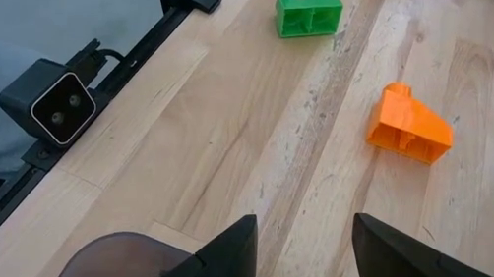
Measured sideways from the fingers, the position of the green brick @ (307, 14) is 2 centimetres to the right.
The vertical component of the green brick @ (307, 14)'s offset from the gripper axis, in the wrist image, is 9 centimetres up.
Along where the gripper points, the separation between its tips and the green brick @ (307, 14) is 26 centimetres.
